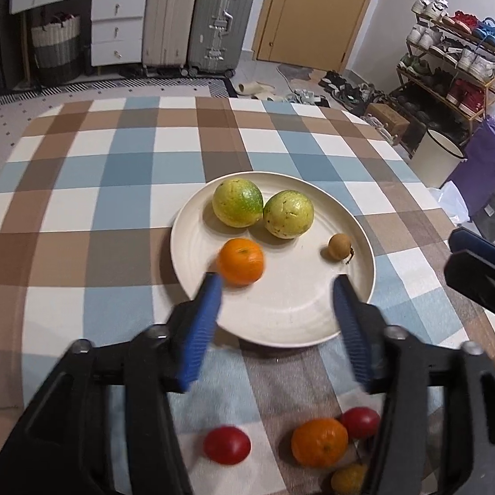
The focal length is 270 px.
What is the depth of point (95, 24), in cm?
116.4
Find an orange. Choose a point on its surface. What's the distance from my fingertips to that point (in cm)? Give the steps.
Where the fingertips would meet: pixel (276, 279), depth: about 13.1 cm
Orange: pixel (241, 260), depth: about 22.5 cm
Forward = object depth - fingertip depth = 22.5 - 13.1 = 9.4 cm
Right of the fingertips: about -3.0 cm
Down from the fingertips: about 0.9 cm
Straight-line distance = sqrt(forward^2 + right^2 + down^2) = sqrt(9.4^2 + (-3.0)^2 + 0.9^2) = 9.9 cm
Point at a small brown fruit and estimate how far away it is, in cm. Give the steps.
Location: (339, 244)
Edges: (336, 233), (342, 259)
Apparent span = sqrt((342 - 336)^2 + (259 - 233)^2) = 27 px
True span: about 2.9 cm
Distance = focal length * true span / apparent span = 270 * 2.9 / 27 = 29.0 cm
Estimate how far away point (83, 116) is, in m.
0.369
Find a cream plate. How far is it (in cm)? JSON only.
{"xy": [285, 310], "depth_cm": 23.7}
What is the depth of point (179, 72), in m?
1.644
